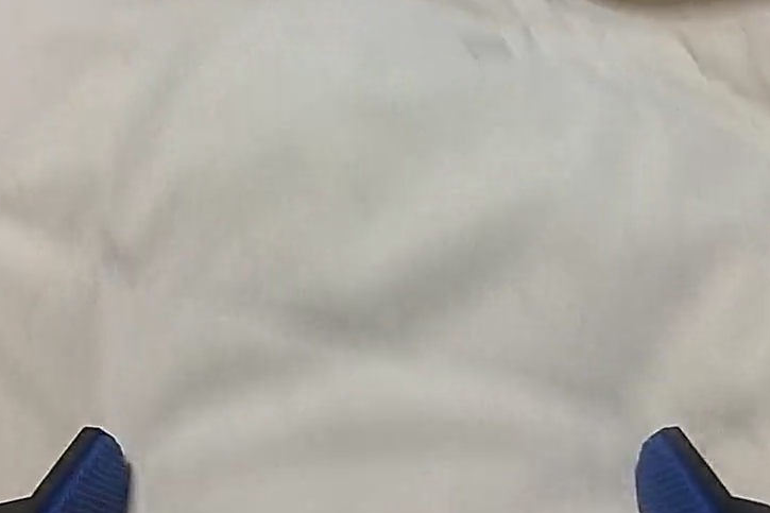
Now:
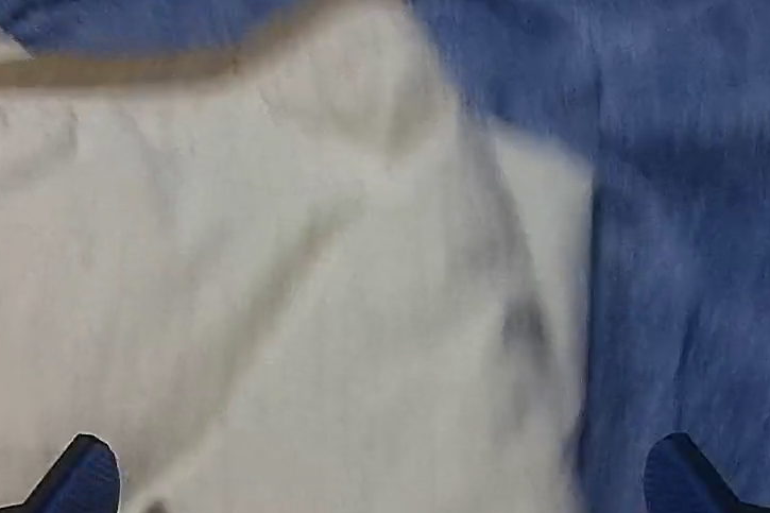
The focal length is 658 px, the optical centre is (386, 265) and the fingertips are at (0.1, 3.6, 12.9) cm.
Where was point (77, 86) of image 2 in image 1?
out of view
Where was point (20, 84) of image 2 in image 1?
out of view
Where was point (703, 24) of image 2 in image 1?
out of view
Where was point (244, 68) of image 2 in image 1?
[662, 12]
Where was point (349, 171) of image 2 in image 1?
out of view
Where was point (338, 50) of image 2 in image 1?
out of view
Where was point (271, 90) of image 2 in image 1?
[700, 45]
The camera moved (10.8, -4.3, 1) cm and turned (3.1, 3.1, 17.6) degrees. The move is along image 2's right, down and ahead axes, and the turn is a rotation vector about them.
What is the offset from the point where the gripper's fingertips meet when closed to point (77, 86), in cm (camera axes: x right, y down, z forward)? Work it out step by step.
Match in image 1: out of view, so can't triangulate
Depth by eye ≈ 23.0 cm
Right of the camera ≈ -12.1 cm
Down from the camera ≈ -7.0 cm
Offset = (right, down, depth) - fingertips = (-12.1, -7.0, 23.0) - (0.1, 3.6, 12.9) = (-12.2, -10.6, 10.1) cm
If I closed now, would that point be between the fingertips? no
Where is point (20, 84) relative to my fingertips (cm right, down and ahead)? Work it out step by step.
Match in image 1: out of view, so can't triangulate
Depth by eye ≈ 22.6 cm
Right of the camera ≈ -14.6 cm
Down from the camera ≈ -7.2 cm
Offset = (right, down, depth) - fingertips = (-14.6, -7.2, 22.6) - (0.1, 3.6, 12.9) = (-14.7, -10.8, 9.7) cm
If I closed now, would that point be between the fingertips? no
